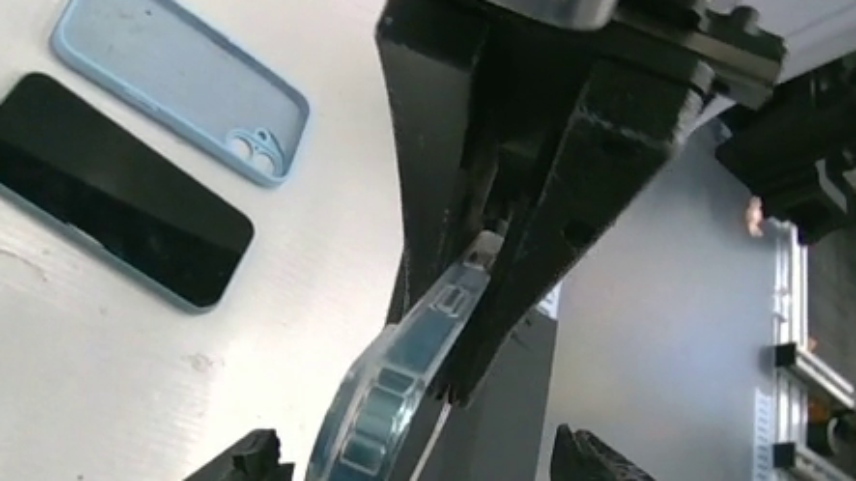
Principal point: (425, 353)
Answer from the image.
1. Locate the phone relative to the gripper fingertips. Express the answer as x, y, z in centimeters on the camera axes x right, y down, z forward.
(-19.7, -12.3, 24.3)
